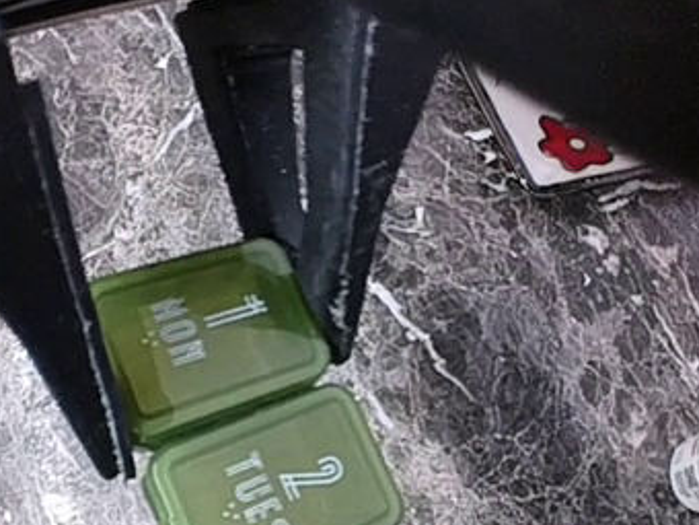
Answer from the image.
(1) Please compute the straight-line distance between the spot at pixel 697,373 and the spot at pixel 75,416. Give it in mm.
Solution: 274 millimetres
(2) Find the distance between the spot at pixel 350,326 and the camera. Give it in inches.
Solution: 5.0 inches
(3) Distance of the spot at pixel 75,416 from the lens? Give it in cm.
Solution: 9.5 centimetres
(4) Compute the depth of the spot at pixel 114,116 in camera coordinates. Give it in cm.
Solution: 34.9 centimetres
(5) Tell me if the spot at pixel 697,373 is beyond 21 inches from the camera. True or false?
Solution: false
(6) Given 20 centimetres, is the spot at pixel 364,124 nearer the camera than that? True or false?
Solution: true
